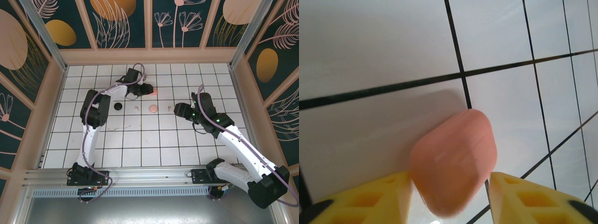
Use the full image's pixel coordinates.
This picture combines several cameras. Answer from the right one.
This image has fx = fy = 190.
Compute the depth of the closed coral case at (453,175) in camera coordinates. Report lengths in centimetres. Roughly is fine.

9

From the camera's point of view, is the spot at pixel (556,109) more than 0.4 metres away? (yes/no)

no

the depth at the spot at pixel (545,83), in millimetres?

199

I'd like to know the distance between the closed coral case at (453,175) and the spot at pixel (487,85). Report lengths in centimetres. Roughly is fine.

8

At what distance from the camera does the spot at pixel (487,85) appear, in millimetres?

143

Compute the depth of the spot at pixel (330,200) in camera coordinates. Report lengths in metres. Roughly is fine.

0.07

